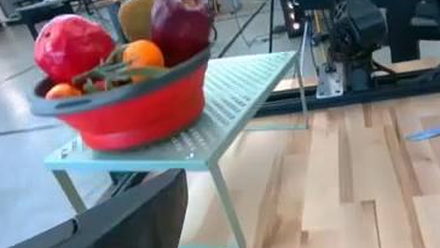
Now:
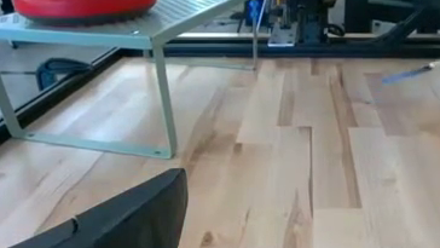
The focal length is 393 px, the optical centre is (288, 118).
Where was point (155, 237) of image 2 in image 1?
on the gripper
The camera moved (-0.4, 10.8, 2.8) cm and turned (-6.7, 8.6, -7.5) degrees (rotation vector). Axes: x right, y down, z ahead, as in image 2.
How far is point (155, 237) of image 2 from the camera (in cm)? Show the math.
Same point in image 1: it moves with the camera, so can't triangulate
Depth ≈ 8.7 cm
